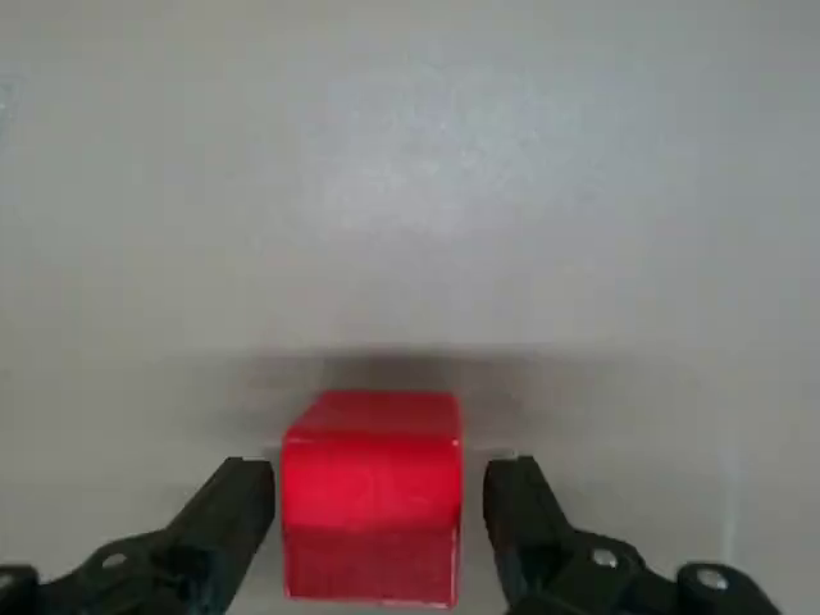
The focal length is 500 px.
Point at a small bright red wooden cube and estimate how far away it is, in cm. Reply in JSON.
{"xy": [372, 458], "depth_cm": 12.2}
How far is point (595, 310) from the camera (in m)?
0.171
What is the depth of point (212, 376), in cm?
17.8
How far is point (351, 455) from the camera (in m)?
0.122
